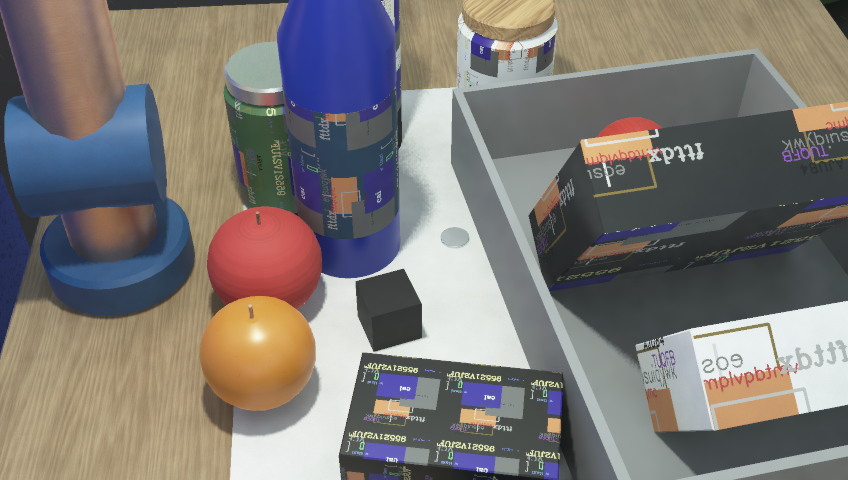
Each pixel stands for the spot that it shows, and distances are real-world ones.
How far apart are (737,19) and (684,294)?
0.41 m

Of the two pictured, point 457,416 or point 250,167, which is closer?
point 457,416

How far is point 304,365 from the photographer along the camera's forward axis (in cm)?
63.6

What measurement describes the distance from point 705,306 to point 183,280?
0.38 meters

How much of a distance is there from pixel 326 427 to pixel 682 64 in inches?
16.36

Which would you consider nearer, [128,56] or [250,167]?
[250,167]

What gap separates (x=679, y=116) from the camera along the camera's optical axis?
860 millimetres

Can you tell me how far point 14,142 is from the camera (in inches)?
25.25

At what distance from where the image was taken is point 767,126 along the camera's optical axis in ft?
2.05

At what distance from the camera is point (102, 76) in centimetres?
63.5

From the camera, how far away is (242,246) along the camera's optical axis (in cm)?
67.4

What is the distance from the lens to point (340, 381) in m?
0.68

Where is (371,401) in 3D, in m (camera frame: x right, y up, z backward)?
(-0.031, -0.094, -0.590)

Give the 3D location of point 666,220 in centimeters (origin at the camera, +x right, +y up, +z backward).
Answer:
(14.3, 1.2, -59.9)

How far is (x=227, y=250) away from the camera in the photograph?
0.68 metres

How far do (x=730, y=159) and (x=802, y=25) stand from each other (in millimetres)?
467

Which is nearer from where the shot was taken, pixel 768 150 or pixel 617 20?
pixel 768 150
